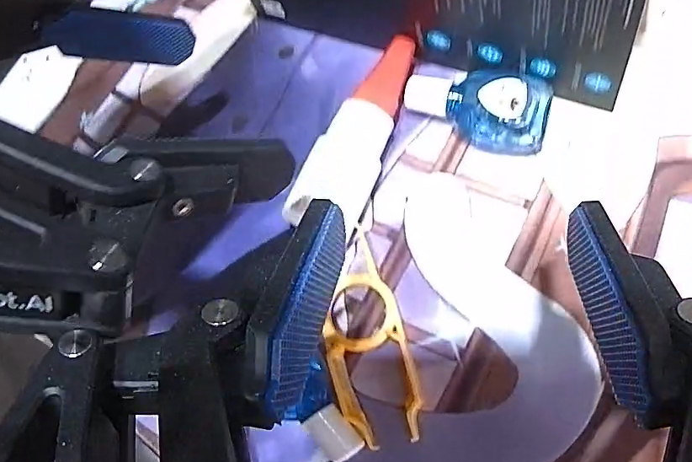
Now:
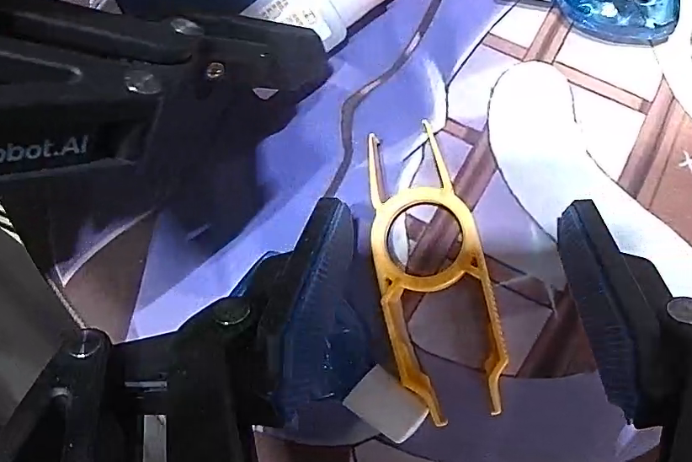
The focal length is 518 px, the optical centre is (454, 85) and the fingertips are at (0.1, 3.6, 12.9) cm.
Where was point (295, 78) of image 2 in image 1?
[261, 193]
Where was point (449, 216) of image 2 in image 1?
[376, 295]
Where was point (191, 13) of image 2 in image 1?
[155, 149]
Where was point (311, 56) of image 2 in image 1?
[275, 172]
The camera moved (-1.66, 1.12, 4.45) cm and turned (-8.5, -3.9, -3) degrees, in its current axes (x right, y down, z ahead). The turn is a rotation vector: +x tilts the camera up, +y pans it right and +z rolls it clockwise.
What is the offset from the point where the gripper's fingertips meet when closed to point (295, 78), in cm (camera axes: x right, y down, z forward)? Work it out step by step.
Match in image 1: (261, 193)
Lens distortion: too large to triangulate
Depth by eye: about 14.2 cm
Right of the camera = (x - centre x) * depth / focal length = (295 - 454) * 14.2 / 518 = -4.4 cm
Down from the camera = (y - centre y) * depth / focal length = (78 - 85) * 14.2 / 518 = -0.2 cm
From the fingertips = (right, down, depth) - fingertips = (-4.4, -0.2, 14.2) - (0.1, 3.6, 12.9) = (-4.5, -3.8, 1.3) cm
Is that point where the fingertips would close? no
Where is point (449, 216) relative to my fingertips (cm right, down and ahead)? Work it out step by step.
Match in image 1: (376, 295)
Lens distortion: too large to triangulate
Depth by eye: about 13.4 cm
Right of the camera = (x - centre x) * depth / focal length = (449 - 454) * 13.4 / 518 = -0.1 cm
Down from the camera = (y - centre y) * depth / focal length = (216 - 85) * 13.4 / 518 = 3.4 cm
From the fingertips = (right, down, depth) - fingertips = (-0.1, 3.4, 13.4) - (0.1, 3.6, 12.9) = (-0.2, -0.2, 0.5) cm
Is that point where the fingertips would close? maybe
